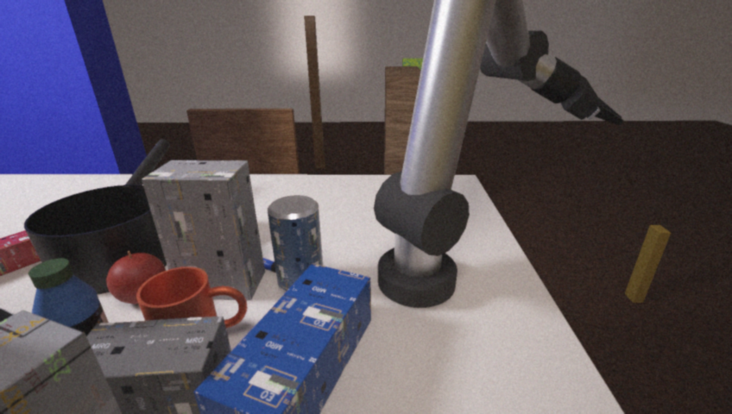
Question: What's the as-the-crow-flies distance from the pot at (98, 215) to the point at (379, 218)?
Answer: 0.477 meters.

Question: Guess how far the box at (159, 361) is from the lens.
Answer: 0.315 meters.

Question: Which is closer to the camera if you compare the can at (294, 237) and the pot at (98, 215)?
Answer: The can.

Question: Which is closest to the camera between the point at (428, 46) and the point at (402, 121)?
Answer: The point at (428, 46).

Question: I need to know which is nearer the camera, the point at (379, 218) or the point at (85, 294).
Answer: The point at (85, 294).

Question: depth from camera for the point at (75, 378)
Answer: 0.218 meters.

